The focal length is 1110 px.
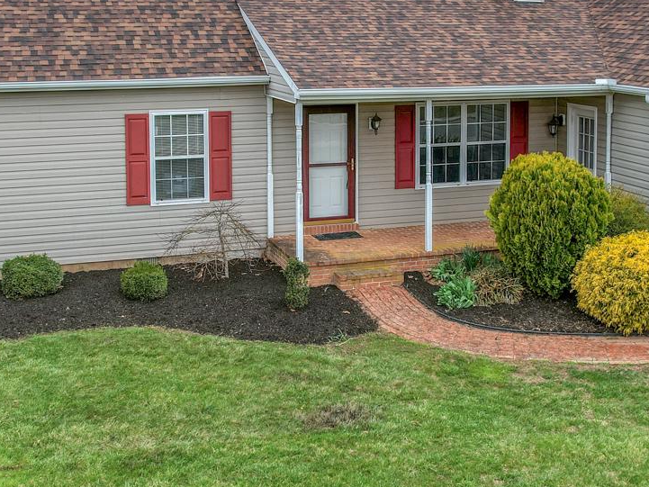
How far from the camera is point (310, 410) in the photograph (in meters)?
11.5

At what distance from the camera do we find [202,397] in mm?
11847

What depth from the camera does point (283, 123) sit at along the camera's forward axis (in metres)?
17.8

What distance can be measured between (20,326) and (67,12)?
18.5ft

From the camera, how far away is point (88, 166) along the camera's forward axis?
1678cm

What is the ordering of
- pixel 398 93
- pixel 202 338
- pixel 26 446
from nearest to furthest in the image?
1. pixel 26 446
2. pixel 202 338
3. pixel 398 93

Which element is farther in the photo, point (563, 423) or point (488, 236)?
point (488, 236)

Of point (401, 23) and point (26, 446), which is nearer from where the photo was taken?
point (26, 446)

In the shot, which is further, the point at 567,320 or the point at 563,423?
the point at 567,320

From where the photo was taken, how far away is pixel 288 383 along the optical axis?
484 inches

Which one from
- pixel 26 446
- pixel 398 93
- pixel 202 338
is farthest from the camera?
pixel 398 93

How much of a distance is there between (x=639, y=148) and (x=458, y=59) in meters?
3.16

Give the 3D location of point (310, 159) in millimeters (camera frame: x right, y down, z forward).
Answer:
(-230, -1370, 18286)

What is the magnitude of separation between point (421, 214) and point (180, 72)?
477 cm

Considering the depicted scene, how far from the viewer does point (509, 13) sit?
19.9 m

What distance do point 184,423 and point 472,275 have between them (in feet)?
19.2

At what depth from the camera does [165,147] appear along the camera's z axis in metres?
17.1

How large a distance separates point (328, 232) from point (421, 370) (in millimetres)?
5814

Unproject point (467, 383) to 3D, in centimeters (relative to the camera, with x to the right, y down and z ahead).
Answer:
(160, 156, 1236)

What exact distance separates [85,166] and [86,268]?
155 cm

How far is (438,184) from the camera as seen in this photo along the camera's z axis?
1892 centimetres

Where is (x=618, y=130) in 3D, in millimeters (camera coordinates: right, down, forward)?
(4715, -1816, 17728)

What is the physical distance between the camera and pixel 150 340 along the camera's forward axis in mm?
13732
